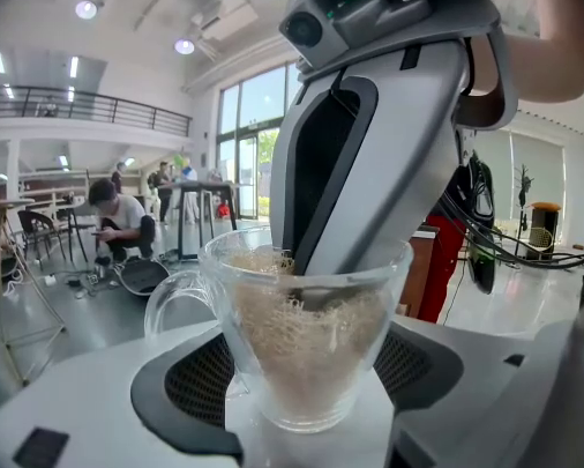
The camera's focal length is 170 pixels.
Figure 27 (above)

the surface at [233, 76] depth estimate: 4.12 metres.
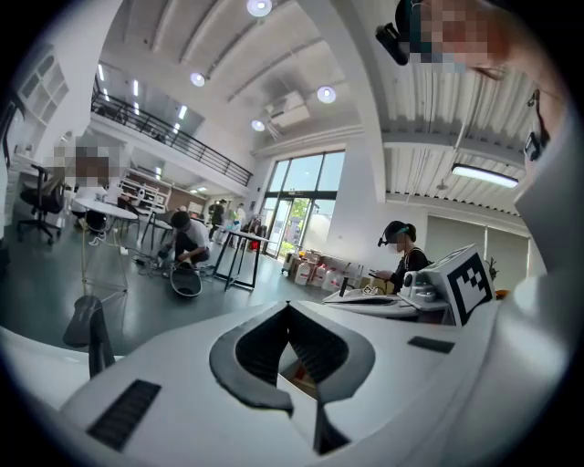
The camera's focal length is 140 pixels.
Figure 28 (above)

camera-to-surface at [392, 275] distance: 0.88 metres.
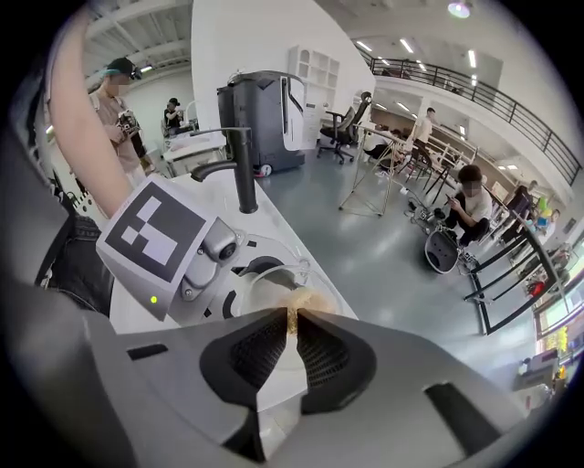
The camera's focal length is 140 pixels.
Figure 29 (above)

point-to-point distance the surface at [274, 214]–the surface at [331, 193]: 1.20 metres.
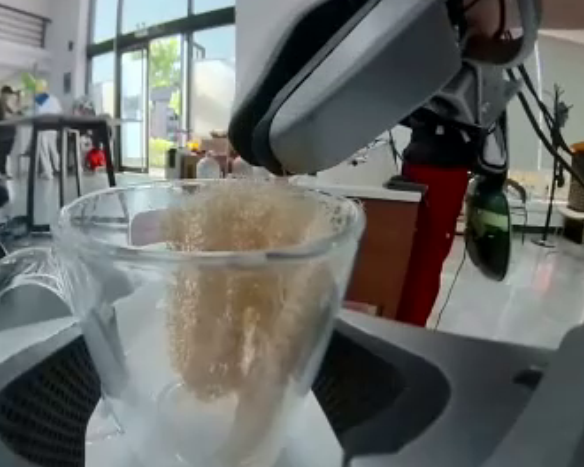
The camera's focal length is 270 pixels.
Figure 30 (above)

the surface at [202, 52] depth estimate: 3.41 metres.
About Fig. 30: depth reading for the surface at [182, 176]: 2.93 metres.
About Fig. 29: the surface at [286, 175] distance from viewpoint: 1.53 metres.
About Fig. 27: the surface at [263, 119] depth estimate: 4.21 metres.
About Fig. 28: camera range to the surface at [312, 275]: 3.15 metres.
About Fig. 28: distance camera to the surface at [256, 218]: 5.58 metres.
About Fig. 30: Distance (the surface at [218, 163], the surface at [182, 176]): 0.48 metres.
